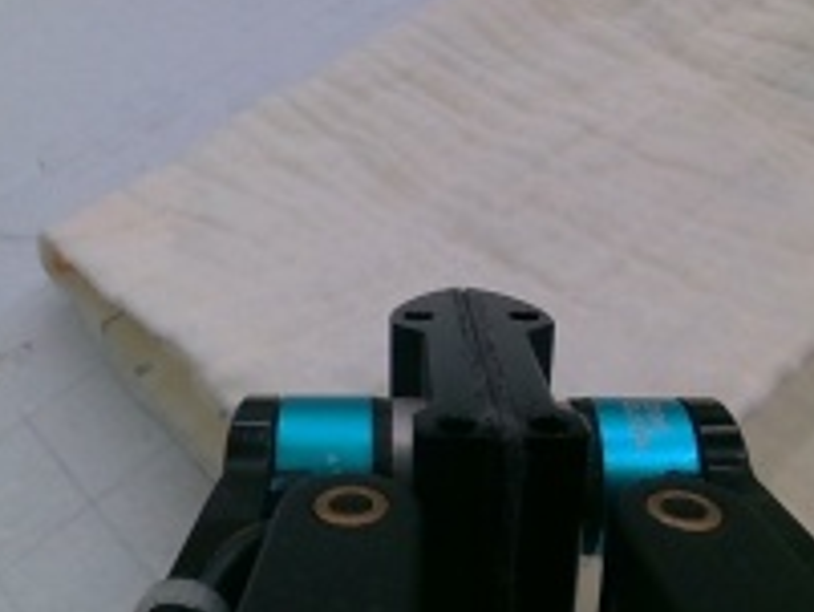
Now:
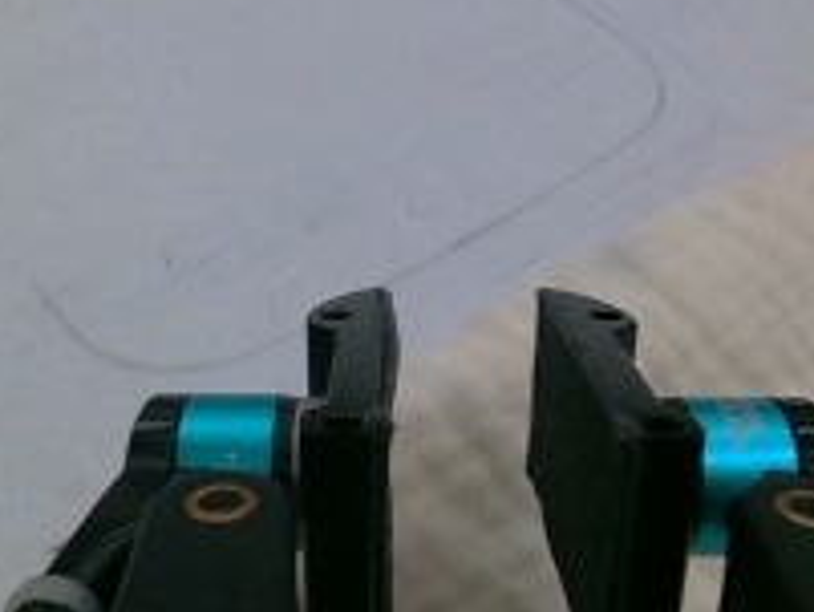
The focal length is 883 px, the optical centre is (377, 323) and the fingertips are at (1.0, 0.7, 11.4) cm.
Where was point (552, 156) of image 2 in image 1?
[343, 55]
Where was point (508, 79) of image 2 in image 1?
[308, 2]
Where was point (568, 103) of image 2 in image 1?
[357, 15]
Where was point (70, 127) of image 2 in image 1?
out of view
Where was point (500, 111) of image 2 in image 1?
[301, 27]
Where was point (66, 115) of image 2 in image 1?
out of view
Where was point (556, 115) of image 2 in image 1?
[347, 25]
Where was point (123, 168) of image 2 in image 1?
[0, 103]
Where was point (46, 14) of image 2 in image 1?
out of view
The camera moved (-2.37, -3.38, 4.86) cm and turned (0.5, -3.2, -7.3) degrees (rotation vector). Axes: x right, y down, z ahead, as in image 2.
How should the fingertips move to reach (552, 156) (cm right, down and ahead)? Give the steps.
Same point in image 1: (343, 55)
Lens distortion: small
Without the rotation = (343, 55) rotated by (-0.5, 3.2, 7.3) degrees = (426, 64)
Disparity in x = 426 − 552 = -126 px
Pixels from centre = 426 − 377 = 49 px
Depth = (focal length × move right − pixels from centre × move ahead) / disparity = (883 × (-2.37) − 49 × 4.86) / (-126) = (-2092.71 − 238.14) / (-126) = -2330.85 / (-126) = 18.5 cm
Right of the camera = (x − centre x) × depth / focal length = (552 − 377) × 18.5 / 883 = 3.7 cm
Down from the camera = (y − centre y) × depth / focal length = (156 − 323) × 18.5 / 883 = -3.5 cm
From the fingertips = (right, down, depth) − fingertips = (3.7, -3.5, 18.5) − (1.0, 0.7, 11.4) = (2.7, -4.2, 7.1) cm
Between the fingers? no
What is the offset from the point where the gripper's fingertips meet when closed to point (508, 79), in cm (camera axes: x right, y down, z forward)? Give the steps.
Same point in image 1: (308, 2)
Lens distortion: small
Without the rotation = (308, 2) rotated by (-0.5, 3.2, 7.3) degrees = (398, 8)
Disparity in x = 398 − 508 = -110 px
Pixels from centre = 398 − 377 = 21 px
Depth = (focal length × move right − pixels from centre × move ahead) / disparity = (883 × (-2.37) − 21 × 4.86) / (-110) = (-2092.71 − 102.06) / (-110) = -2194.77 / (-110) = 20.0 cm
Right of the camera = (x − centre x) × depth / focal length = (508 − 377) × 20.0 / 883 = 3.0 cm
Down from the camera = (y − centre y) × depth / focal length = (79 − 323) × 20.0 / 883 = -5.5 cm
From the fingertips = (right, down, depth) − fingertips = (3.0, -5.5, 20.0) − (1.0, 0.7, 11.4) = (2.0, -6.2, 8.6) cm
Between the fingers? no
